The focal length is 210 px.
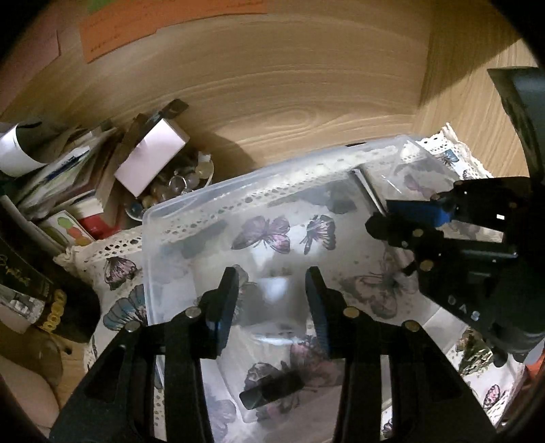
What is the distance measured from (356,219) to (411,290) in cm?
9.2

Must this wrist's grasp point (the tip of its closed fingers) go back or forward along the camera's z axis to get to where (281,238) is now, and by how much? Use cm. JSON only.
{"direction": "forward", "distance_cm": 6.6}

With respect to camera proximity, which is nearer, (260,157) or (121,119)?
(121,119)

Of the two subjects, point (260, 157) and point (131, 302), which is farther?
point (260, 157)

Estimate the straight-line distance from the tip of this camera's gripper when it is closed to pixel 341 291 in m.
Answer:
0.068

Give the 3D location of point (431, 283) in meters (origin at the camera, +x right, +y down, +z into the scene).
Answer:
(0.072, 0.029, 0.072)

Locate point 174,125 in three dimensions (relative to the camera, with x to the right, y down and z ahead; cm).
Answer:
(-9.6, -9.2, 17.4)

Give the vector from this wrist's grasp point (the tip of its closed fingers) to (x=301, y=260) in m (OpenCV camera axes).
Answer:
(0.026, 0.001, 0.050)

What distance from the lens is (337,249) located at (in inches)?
7.28

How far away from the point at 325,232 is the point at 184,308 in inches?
5.77

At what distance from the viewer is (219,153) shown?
26.2 centimetres

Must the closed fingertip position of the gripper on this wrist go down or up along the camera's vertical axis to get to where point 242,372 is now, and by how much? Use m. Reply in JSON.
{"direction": "down", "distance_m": 0.075}

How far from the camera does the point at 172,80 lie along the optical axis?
172mm

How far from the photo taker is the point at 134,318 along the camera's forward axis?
0.456 feet

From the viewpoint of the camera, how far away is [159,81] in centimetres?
16.6

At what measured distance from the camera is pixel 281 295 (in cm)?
15.7

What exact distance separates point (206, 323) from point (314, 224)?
0.502 feet

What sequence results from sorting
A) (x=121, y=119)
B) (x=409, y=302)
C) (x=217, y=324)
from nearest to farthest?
(x=217, y=324)
(x=409, y=302)
(x=121, y=119)

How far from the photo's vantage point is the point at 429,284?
72mm

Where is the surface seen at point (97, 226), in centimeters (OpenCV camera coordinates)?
(-15.8, 0.5, 14.0)

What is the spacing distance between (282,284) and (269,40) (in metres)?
0.257

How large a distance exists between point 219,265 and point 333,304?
0.123 meters

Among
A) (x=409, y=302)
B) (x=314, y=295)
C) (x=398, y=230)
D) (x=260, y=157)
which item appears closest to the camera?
(x=314, y=295)

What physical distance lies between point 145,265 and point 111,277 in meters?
0.111

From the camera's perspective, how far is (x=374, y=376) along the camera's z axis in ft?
0.141

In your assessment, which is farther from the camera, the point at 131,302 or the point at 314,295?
the point at 131,302

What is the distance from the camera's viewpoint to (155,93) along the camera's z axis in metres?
0.174
